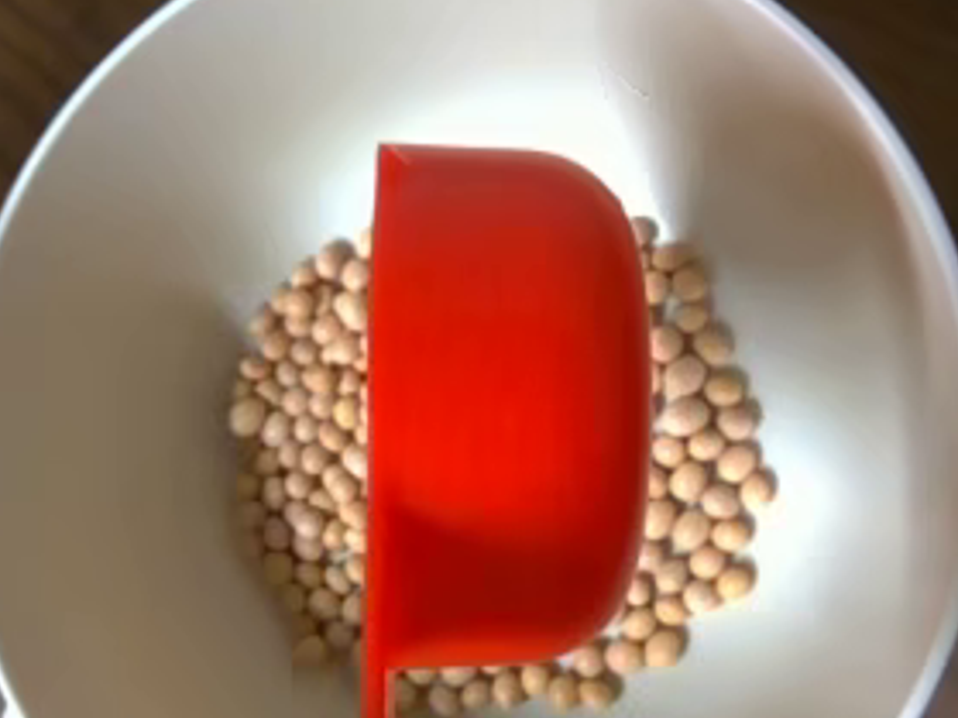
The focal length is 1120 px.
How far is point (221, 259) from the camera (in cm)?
23.2
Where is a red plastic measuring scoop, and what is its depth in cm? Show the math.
Position in the image: (506, 307)
Edge pixels: (368, 495), (643, 500)
Span in pixels = √((643 − 368)² + (500 − 495)²) = 275 px
Actual span ≈ 2.5 cm
Depth = focal length × actual span ÷ span in pixels = 1120 × 2.5 ÷ 275 = 10.2 cm
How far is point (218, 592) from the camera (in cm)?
24.0
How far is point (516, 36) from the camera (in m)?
0.189
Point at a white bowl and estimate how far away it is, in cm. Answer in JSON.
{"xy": [485, 25], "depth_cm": 18.8}
